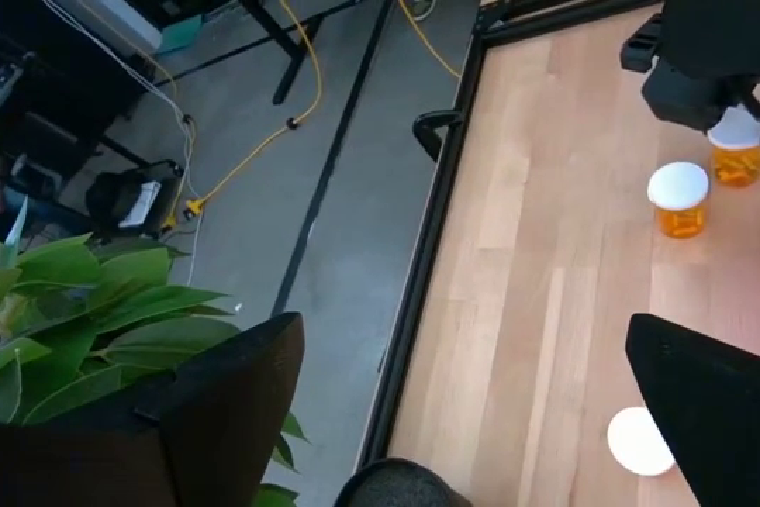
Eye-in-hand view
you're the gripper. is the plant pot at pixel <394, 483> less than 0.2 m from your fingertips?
No.

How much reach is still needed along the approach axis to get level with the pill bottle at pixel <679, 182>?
11.5 in forward.

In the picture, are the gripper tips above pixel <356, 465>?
Yes.

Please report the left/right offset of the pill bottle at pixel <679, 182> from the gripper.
Estimate: 8.6 in to the right.

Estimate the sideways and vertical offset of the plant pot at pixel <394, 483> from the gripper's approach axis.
It's 1.0 in to the left and 9.8 in down.

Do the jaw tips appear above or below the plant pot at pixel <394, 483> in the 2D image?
In the 2D image, the jaw tips are above the plant pot at pixel <394, 483>.

